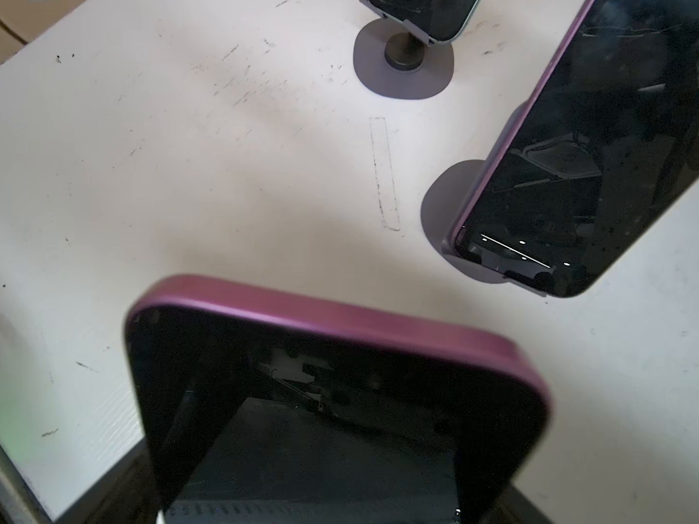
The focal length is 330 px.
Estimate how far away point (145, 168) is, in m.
0.249
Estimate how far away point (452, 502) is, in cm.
6.6
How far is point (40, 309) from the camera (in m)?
0.218
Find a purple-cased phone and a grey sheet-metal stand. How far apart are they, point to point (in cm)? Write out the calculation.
Purple-cased phone: pixel (500, 150), depth: about 15.2 cm
Grey sheet-metal stand: pixel (403, 65), depth: about 26.4 cm
Difference across the image: about 10.2 cm
Depth difference = 26.4 - 15.2 = 11.2 cm
Distance = sqrt(difference across the image^2 + depth difference^2) = sqrt(10.2^2 + 11.2^2) = 15.1 cm
